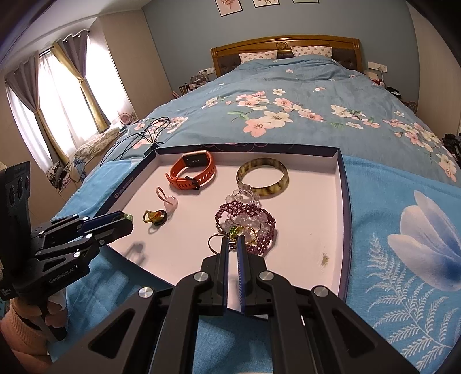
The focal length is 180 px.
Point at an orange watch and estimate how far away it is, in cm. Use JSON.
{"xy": [197, 158], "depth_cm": 25.4}
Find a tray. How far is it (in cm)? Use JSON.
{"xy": [311, 213], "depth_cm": 16.3}
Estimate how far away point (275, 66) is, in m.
1.31
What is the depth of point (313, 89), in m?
0.76
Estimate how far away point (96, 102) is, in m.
1.60
